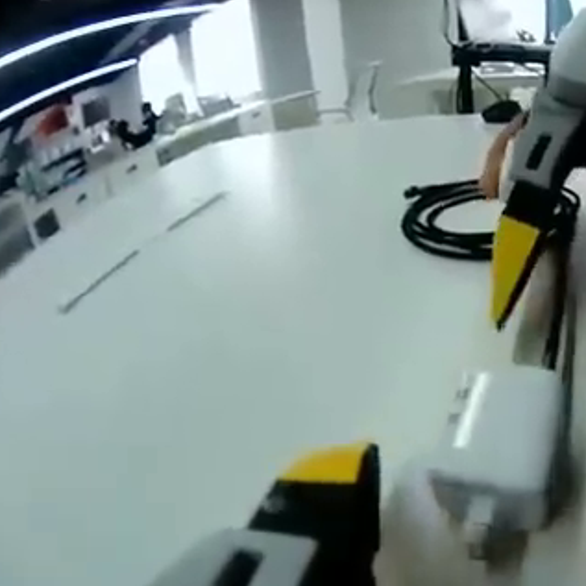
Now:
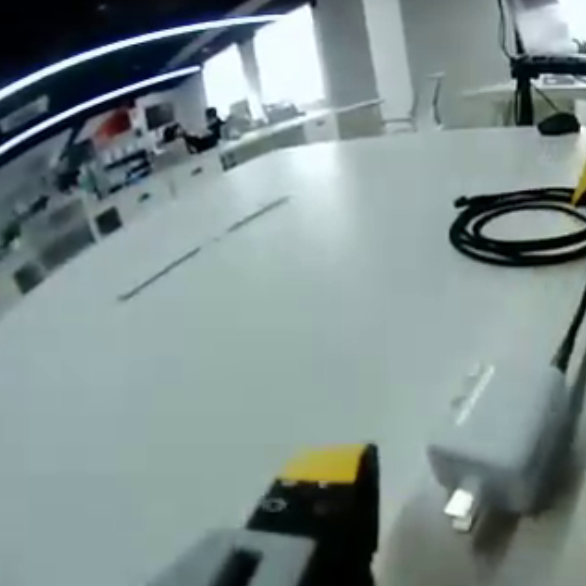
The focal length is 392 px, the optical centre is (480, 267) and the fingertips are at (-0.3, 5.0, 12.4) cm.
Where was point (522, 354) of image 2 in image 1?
[491, 350]
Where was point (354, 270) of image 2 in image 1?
[302, 270]
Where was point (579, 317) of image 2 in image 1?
[558, 315]
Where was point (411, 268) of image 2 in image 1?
[364, 264]
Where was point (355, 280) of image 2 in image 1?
[305, 280]
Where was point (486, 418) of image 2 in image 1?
[489, 437]
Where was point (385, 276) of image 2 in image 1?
[336, 274]
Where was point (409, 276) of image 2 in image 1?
[362, 273]
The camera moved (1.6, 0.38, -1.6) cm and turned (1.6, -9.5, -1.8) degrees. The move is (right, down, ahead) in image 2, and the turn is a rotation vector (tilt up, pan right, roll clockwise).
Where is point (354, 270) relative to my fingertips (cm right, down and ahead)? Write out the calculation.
In image 1: (302, 270)
Lens distortion: too large to triangulate
Depth ≈ 30.2 cm
Right of the camera ≈ -10.1 cm
Down from the camera ≈ 0.3 cm
From the fingertips = (right, down, depth) − fingertips = (-10.1, 0.3, 30.2) − (-0.3, 5.0, 12.4) = (-9.8, -4.7, 17.8) cm
Between the fingers? no
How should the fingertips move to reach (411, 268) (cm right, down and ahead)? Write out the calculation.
In image 1: (364, 264)
Lens distortion: too large to triangulate
Depth ≈ 29.3 cm
Right of the camera = (x − centre x) × depth / focal length = (411 − 480) × 29.3 / 392 = -5.2 cm
Down from the camera = (y − centre y) × depth / focal length = (268 − 267) × 29.3 / 392 = 0.1 cm
From the fingertips = (right, down, depth) − fingertips = (-5.2, 0.1, 29.3) − (-0.3, 5.0, 12.4) = (-4.9, -4.9, 16.9) cm
Between the fingers? no
